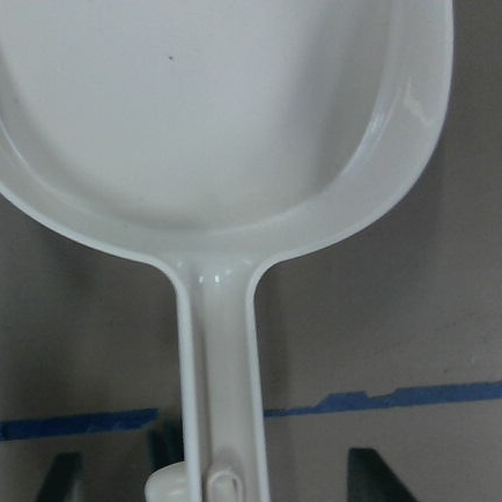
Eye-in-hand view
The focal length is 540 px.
- Aligning with the pan near (192, 116). Lateral correction? Vertical correction?
a) 0 cm left and 13 cm down
b) 0 cm left and 13 cm up
- b)
- Are my finger tips less than 11 cm off from the handle near (221, 383)?
a) Yes
b) No
- a)
- How far must you still advance to be level with the pan near (192, 116)?
a) 6 cm
b) 12 cm
- b)
